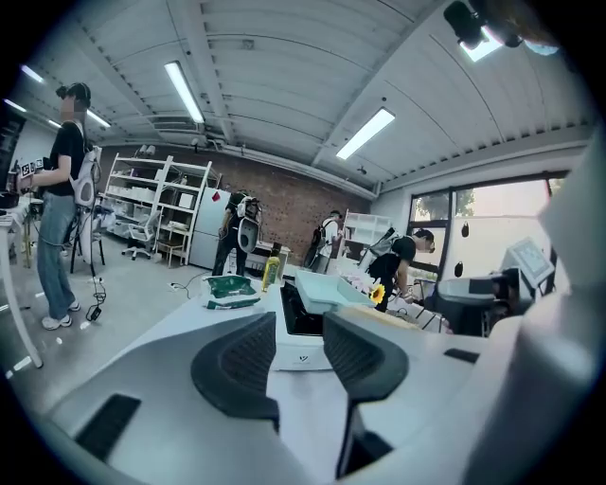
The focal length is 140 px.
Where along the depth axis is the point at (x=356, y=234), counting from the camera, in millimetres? 3245 millimetres
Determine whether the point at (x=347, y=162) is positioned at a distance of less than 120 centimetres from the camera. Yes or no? No
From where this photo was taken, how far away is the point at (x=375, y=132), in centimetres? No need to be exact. 146 centimetres
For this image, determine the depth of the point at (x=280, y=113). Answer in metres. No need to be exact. 1.90 metres
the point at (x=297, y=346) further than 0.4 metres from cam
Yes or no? No
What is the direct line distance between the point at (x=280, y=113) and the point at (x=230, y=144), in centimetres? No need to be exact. 153 centimetres
